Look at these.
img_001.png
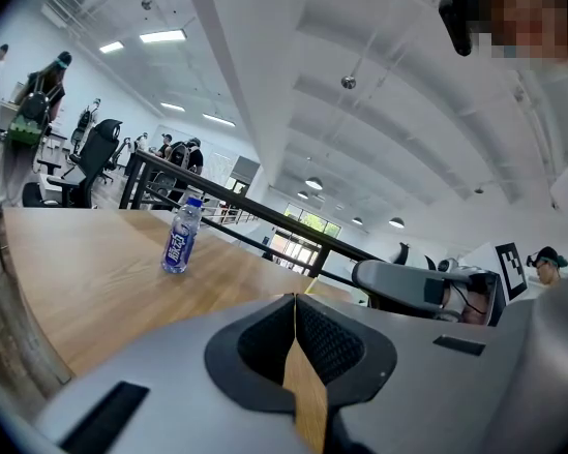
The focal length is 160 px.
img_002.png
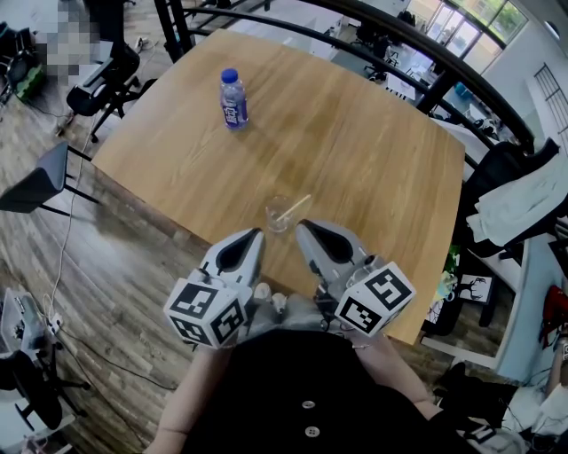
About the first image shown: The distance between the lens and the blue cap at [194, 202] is 0.38 metres.
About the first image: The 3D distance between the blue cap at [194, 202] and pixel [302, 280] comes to 0.63 metres.
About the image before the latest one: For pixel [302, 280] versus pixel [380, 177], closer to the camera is pixel [302, 280].
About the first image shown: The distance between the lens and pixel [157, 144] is 4.63 metres.
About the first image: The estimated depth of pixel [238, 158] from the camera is 5.36 metres.
